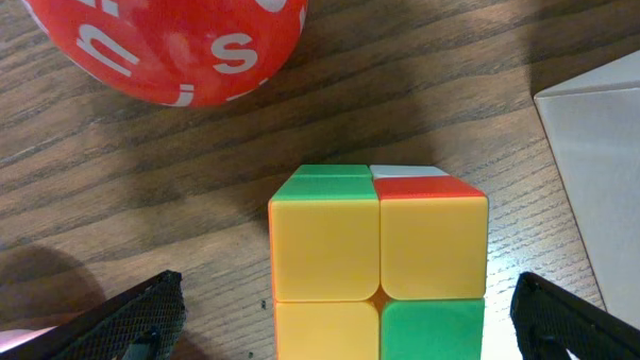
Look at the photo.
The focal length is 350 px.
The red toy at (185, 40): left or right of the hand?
left

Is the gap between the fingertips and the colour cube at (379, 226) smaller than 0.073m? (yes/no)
Yes

